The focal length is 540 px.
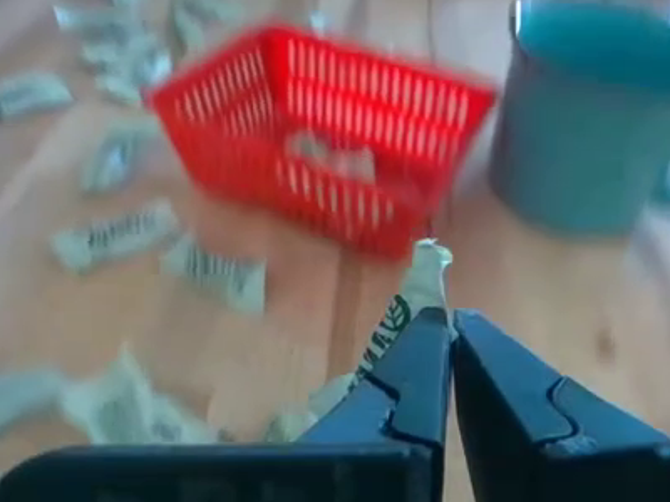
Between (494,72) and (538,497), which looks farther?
(494,72)

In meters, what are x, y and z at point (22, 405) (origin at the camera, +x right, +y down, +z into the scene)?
(-0.112, 0.056, 0.215)

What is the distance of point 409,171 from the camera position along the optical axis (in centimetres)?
32.4

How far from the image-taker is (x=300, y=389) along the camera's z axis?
0.23 metres

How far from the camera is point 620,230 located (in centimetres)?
28.3

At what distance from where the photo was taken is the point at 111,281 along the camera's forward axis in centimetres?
26.7

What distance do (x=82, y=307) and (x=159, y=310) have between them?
3.3 centimetres

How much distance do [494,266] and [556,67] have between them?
101 mm

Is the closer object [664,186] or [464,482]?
[464,482]

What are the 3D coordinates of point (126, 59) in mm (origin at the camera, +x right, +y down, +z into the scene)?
(-143, -134, 400)

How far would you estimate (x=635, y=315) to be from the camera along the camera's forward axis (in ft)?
0.83

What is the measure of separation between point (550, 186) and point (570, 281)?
50 millimetres

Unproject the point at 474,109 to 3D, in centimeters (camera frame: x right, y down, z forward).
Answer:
(7.8, -7.9, 29.7)

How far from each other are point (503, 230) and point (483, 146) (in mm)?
79

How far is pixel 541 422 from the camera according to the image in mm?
62

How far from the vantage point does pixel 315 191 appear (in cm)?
25.6

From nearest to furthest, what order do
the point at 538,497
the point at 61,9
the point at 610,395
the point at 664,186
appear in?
the point at 538,497 < the point at 610,395 < the point at 664,186 < the point at 61,9

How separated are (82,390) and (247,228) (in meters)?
0.11

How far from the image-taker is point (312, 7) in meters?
0.49

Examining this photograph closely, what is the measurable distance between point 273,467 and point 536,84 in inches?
9.74

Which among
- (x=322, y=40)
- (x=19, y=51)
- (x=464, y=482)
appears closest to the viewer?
(x=464, y=482)

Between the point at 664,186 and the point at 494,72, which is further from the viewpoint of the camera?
the point at 494,72

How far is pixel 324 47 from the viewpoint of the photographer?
1.069 feet
